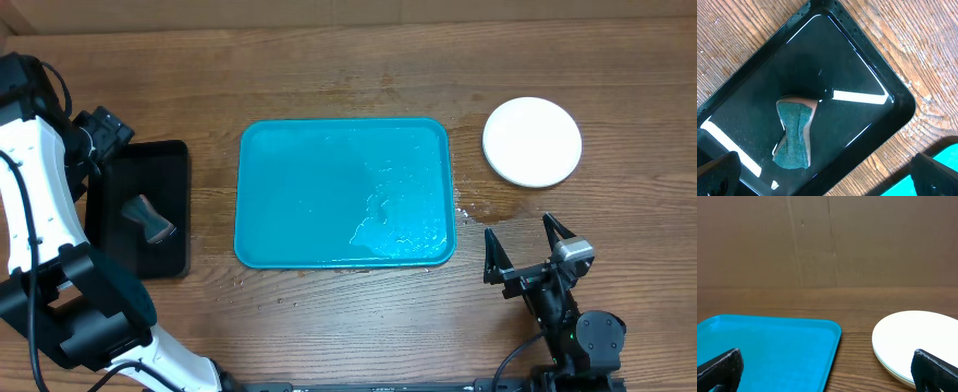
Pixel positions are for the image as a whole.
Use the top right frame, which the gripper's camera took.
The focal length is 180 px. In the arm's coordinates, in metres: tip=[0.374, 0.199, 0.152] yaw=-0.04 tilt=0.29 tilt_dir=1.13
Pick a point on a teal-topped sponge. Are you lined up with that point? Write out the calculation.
Teal-topped sponge: pixel (795, 133)
Going straight down, the gripper lands at: (813, 106)
Offset right in the image ≈ -0.024 m
Offset up in the image ≈ -0.034 m
Image right, in the arm's axes = (cos(yaw), sin(yaw)) = (cos(-0.04), sin(-0.04)) = (0.999, -0.040)
Image up, in the arm's axes = (-sin(yaw), cos(yaw)) = (0.040, 0.999)
Move = offset right · image right + offset up · image up = -0.024 · (0.999, -0.040) + (-0.034) · (0.040, 0.999) = (-0.025, -0.033) m
Target = tip + move = (0.374, 0.199) + (-0.025, -0.033) = (0.349, 0.166) m
Length of the move = √((-0.025)² + (-0.033)²) = 0.041 m
Lined up (within 0.02 m)? 0.041 ≥ 0.02, so no
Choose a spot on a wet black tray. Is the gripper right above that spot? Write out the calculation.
Wet black tray: pixel (869, 71)
Going straight down, the gripper lands at: (813, 106)
Offset right in the image ≈ 0.078 m
Offset up in the image ≈ 0.043 m
Image right, in the arm's axes = (cos(yaw), sin(yaw)) = (cos(-0.04), sin(-0.04)) = (0.999, -0.040)
Image up, in the arm's axes = (-sin(yaw), cos(yaw)) = (0.040, 0.999)
Move = offset right · image right + offset up · image up = 0.078 · (0.999, -0.040) + 0.043 · (0.040, 0.999) = (0.080, 0.040) m
Target = tip + move = (0.374, 0.199) + (0.080, 0.040) = (0.454, 0.239) m
Length of the move = √(0.080² + 0.040²) = 0.089 m
Lined up (within 0.02 m)? 0.089 ≥ 0.02, so no
